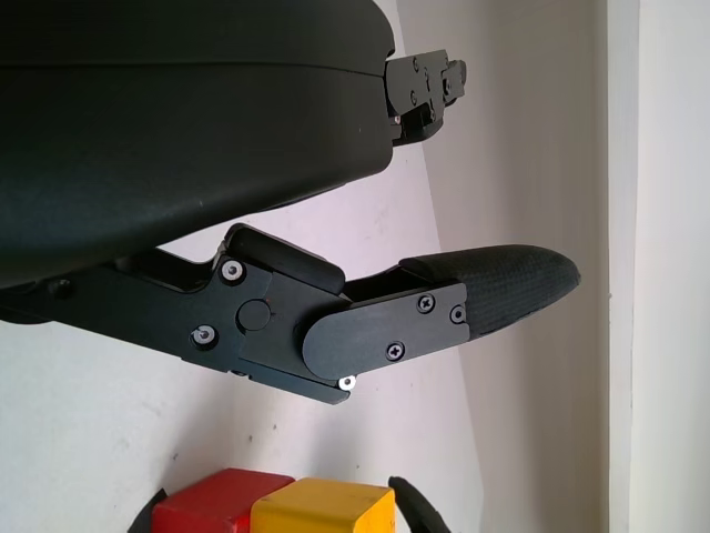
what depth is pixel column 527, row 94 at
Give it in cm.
approx. 46.1 cm
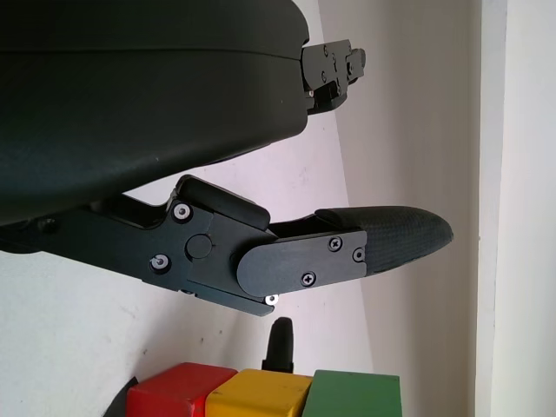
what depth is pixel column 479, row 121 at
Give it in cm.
approx. 43.5 cm
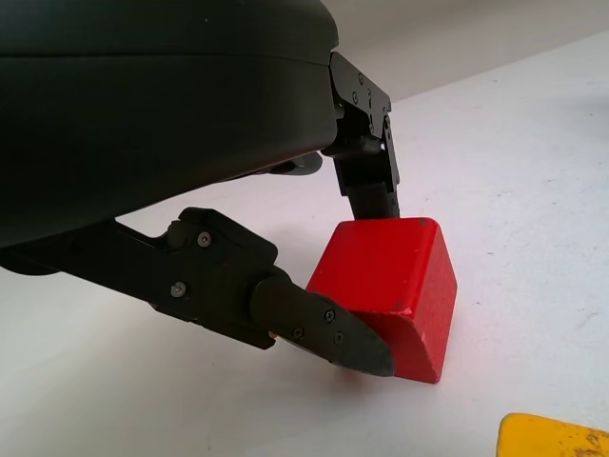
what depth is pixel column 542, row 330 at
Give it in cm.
approx. 15.9 cm
